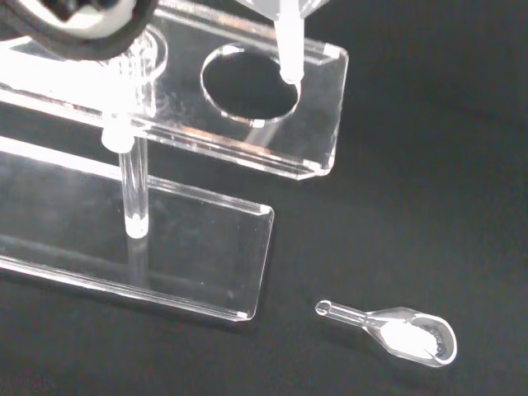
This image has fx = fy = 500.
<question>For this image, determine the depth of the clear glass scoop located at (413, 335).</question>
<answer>It's roughly 37.7 cm from the lens.</answer>
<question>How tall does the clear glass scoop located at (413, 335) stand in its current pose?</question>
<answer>Its top is 2.2 cm up.</answer>
